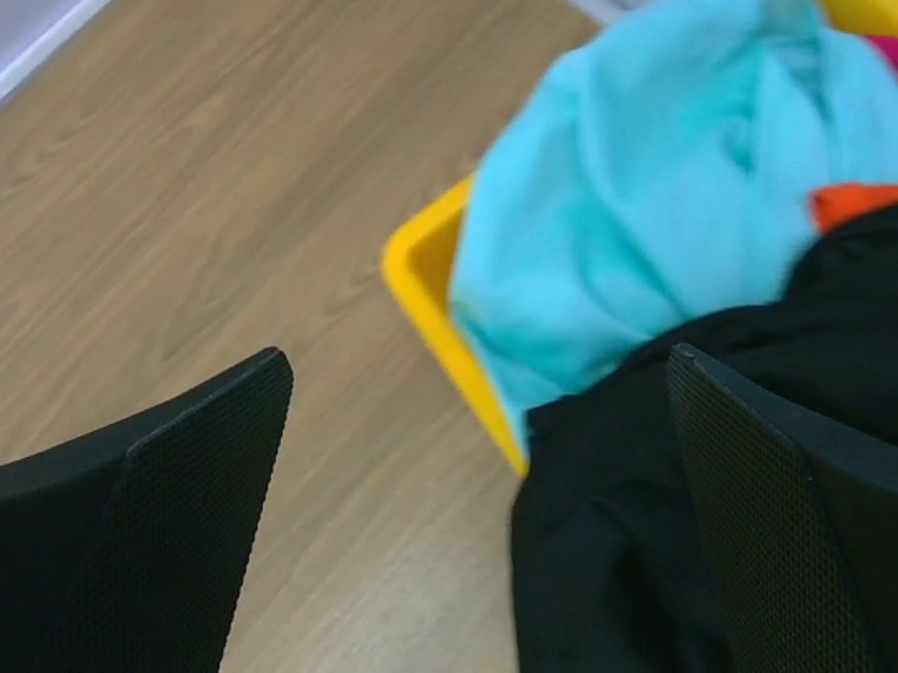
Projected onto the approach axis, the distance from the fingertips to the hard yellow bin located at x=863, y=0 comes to 179 millimetres.
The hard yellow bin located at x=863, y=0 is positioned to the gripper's right.
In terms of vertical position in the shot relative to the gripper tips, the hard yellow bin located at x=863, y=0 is further up.
